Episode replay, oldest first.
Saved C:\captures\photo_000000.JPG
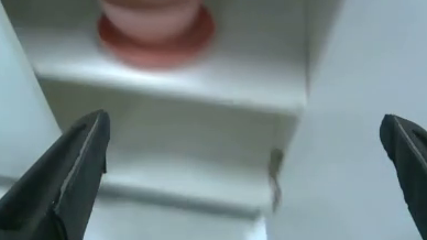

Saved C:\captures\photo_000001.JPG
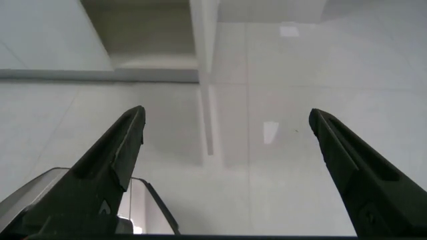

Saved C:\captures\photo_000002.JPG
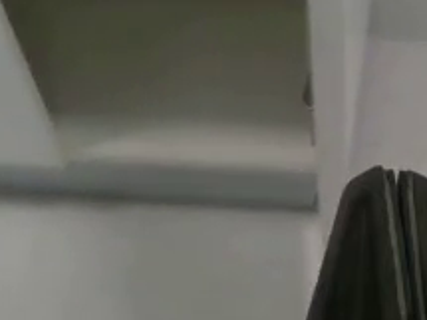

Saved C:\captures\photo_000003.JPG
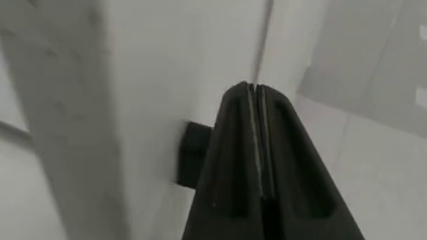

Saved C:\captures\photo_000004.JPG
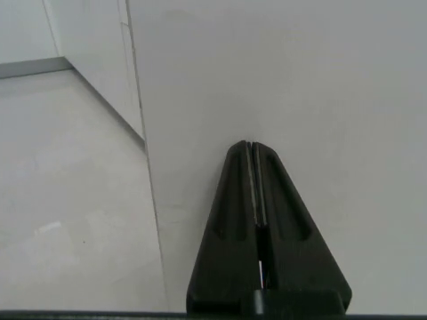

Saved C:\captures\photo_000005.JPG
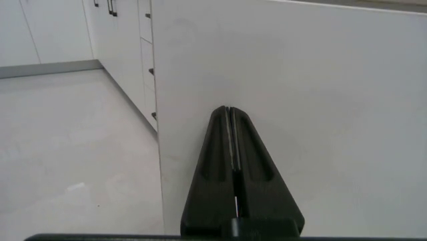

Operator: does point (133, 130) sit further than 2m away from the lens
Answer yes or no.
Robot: no
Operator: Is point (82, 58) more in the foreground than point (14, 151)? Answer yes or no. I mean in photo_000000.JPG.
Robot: yes
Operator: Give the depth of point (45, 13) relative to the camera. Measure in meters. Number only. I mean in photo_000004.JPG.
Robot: 1.733
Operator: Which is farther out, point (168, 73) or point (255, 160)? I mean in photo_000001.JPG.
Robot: point (168, 73)
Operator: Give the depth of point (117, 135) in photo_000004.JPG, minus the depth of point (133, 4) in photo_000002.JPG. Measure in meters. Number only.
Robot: 0.243
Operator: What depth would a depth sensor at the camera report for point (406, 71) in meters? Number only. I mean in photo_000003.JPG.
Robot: 1.033
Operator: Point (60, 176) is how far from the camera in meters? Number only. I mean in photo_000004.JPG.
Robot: 1.229
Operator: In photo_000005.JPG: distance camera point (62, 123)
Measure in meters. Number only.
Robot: 1.338
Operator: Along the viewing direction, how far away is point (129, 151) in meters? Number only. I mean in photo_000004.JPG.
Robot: 1.407
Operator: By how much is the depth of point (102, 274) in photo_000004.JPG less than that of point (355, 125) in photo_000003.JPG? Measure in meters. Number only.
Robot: 0.277
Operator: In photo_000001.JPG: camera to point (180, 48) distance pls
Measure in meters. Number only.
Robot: 0.944
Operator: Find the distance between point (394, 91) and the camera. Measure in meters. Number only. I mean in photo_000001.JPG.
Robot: 0.932
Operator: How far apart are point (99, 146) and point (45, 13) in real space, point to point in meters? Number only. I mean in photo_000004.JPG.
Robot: 0.958
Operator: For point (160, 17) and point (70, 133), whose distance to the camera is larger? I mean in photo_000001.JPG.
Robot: point (160, 17)
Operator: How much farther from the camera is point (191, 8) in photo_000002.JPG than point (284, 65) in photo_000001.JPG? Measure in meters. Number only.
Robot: 0.195
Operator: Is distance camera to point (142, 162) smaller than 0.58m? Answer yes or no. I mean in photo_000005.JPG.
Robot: no
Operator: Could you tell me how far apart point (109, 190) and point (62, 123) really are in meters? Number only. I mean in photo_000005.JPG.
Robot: 0.675
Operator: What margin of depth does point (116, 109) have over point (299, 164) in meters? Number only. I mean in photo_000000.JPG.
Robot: 0.338
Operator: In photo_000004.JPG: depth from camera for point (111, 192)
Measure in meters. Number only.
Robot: 1.173
